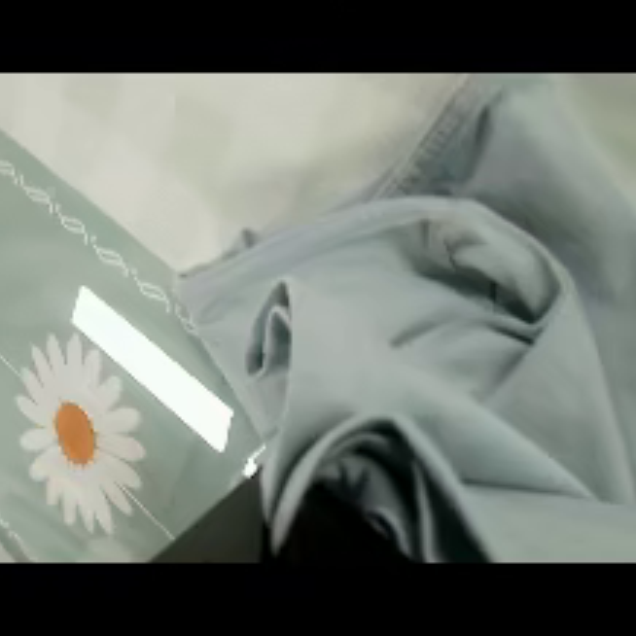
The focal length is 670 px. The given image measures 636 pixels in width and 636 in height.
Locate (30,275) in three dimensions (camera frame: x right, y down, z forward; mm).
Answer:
(-178, -26, 406)

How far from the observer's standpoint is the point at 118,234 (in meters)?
0.35

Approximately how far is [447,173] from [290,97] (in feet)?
0.25

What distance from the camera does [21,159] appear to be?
391 mm

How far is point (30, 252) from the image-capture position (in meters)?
0.40

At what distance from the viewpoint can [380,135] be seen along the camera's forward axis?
0.858ft

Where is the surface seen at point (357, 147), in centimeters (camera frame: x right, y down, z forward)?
(1.5, -6.7, 26.7)

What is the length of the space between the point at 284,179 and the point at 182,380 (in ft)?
0.40

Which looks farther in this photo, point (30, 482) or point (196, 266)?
point (30, 482)

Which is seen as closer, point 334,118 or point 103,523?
point 334,118

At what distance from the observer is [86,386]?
1.291 feet

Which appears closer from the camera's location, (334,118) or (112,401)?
(334,118)

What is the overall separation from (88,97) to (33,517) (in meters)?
0.29

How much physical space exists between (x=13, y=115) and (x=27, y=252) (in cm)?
8.0

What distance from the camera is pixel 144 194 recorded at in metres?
0.34

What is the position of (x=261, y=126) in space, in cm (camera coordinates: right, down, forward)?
(-2.5, -8.2, 29.3)

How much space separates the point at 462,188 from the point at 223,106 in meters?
0.12

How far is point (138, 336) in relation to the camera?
35.9cm

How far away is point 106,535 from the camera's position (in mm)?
408

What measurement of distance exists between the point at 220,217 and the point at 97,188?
0.292ft

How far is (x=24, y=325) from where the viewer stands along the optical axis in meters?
0.42
